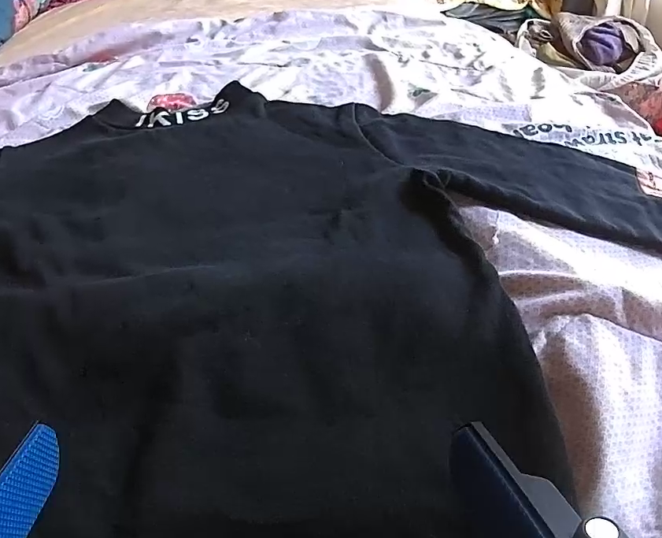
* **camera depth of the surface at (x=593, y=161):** 40.8cm.
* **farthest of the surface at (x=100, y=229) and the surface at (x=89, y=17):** The surface at (x=89, y=17).
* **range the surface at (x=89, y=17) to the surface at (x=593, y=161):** 123.1cm.
